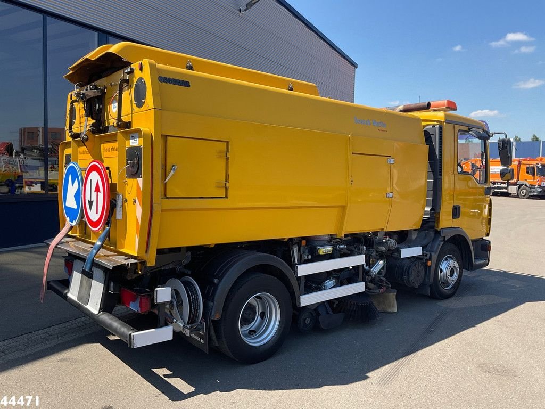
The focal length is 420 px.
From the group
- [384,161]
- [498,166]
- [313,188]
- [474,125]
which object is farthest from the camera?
[498,166]

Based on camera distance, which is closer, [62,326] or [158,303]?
[158,303]

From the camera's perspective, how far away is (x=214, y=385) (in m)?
3.77

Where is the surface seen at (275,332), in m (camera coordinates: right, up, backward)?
(0.03, -1.33, -4.38)

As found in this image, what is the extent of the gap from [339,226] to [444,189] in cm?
228

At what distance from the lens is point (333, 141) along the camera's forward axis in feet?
15.7

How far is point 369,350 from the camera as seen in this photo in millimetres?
4629

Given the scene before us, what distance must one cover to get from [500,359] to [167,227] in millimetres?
3732

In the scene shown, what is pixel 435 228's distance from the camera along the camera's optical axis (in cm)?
637

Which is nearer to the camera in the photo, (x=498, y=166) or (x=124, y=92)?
(x=124, y=92)

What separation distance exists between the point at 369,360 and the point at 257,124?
269 centimetres

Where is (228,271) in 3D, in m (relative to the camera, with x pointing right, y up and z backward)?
(-0.41, -0.62, -3.90)

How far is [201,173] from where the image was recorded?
147 inches

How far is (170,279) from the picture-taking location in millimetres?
3947

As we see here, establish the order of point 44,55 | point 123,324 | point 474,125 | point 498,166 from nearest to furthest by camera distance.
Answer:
point 123,324
point 474,125
point 44,55
point 498,166

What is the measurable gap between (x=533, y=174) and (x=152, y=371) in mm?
34087

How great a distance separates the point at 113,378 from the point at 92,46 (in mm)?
8266

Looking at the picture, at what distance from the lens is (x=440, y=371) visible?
163 inches

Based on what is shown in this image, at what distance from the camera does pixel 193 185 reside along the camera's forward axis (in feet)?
12.1

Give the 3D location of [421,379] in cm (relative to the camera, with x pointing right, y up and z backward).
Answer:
(141, -166, -397)

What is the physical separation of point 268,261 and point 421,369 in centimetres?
187

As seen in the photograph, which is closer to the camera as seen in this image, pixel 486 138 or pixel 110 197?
pixel 110 197

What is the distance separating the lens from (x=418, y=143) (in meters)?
6.11
